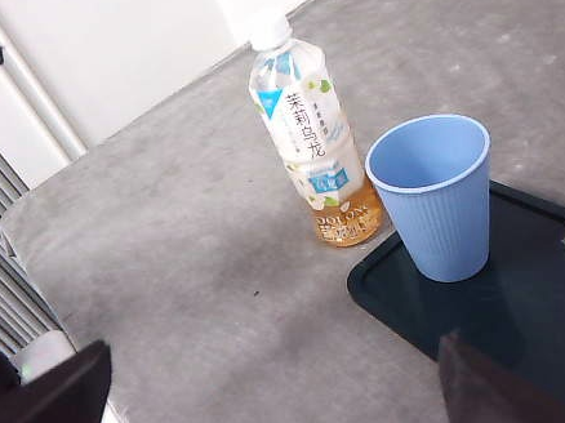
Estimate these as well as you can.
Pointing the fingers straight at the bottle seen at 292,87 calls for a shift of 1.2 centimeters right and 1.1 centimeters up.
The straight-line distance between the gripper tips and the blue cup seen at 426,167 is 34.1 centimeters.
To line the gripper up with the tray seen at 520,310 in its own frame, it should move 16.8 centimeters right and 13.2 centimeters down.
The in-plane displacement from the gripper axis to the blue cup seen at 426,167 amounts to 11.4 centimeters right and 5.1 centimeters down.
